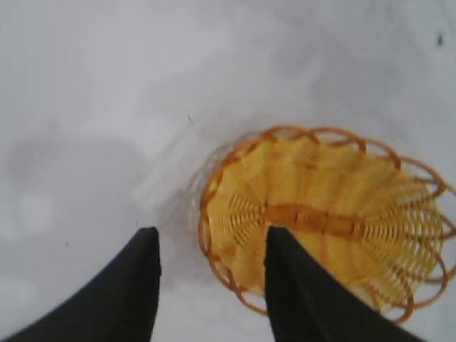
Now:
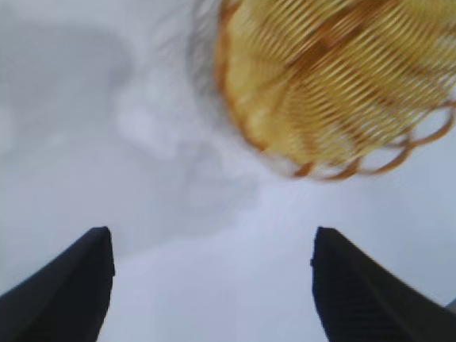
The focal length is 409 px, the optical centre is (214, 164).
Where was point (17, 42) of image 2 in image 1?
[194, 181]
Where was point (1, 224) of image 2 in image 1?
[201, 315]
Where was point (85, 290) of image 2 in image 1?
on the gripper
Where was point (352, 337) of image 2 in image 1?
on the gripper
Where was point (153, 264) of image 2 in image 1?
hidden
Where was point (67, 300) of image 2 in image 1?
on the gripper
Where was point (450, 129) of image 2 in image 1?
out of view
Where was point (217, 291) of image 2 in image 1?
hidden
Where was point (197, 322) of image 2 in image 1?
out of view
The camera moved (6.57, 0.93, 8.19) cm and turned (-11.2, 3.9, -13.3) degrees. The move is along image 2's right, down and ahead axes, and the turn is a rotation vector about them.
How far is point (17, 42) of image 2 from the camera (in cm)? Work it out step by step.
In image 1: (194, 181)
Lens distortion: small
Corrected for the turn = (194, 181) rotated by (11.2, -3.9, 13.3) degrees = (172, 93)
Disparity in x = 172 - 17 = 155 px
Pixels from centre = 172 - 214 = -42 px
Depth = (focal length * move right - pixels from centre * move ahead) / disparity = (409 * 6.57 - (-42) * 8.19) / 155 = (2687.13 - (-343.98)) / 155 = 3031.11 / 155 = 19.6 cm
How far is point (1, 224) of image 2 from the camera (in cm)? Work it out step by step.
In image 1: (201, 315)
Lens distortion: small
Corrected for the turn = (201, 315) rotated by (11.2, -3.9, 13.3) degrees = (150, 221)
Disparity in x = 150 - 1 = 149 px
Pixels from centre = 150 - 214 = -64 px
Depth = (focal length * move right - pixels from centre * move ahead) / disparity = (409 * 6.57 - (-64) * 8.19) / 149 = (2687.13 - (-524.16)) / 149 = 3211.29 / 149 = 21.6 cm
